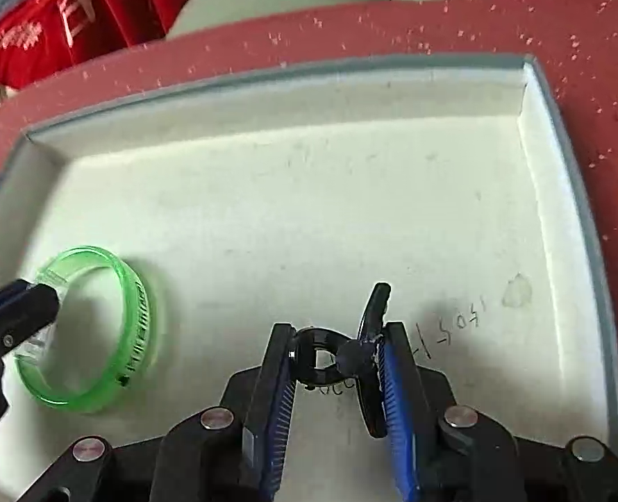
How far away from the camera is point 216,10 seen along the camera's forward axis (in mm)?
410

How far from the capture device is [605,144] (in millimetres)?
161

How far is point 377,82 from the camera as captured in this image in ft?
0.57

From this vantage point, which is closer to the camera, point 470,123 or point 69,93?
point 470,123

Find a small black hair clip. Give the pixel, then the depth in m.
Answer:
(346,349), 0.121 m

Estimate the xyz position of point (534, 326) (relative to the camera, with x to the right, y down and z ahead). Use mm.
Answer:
(78, 27, 133)

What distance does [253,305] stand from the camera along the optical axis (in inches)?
6.46

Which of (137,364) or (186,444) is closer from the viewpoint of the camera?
(186,444)

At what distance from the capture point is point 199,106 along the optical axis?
19.7cm

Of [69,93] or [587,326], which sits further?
[69,93]

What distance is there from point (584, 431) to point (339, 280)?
4.09 inches

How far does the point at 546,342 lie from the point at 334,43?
206 mm

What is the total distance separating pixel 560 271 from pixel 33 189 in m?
0.29

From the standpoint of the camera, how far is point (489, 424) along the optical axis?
72 millimetres

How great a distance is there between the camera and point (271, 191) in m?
0.19

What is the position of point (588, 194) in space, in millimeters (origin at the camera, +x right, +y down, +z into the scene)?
(119, -23, 153)

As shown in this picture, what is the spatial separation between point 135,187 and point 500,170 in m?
0.18

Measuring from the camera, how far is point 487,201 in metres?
0.16

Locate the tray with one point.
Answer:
(560, 146)

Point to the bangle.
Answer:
[137,312]
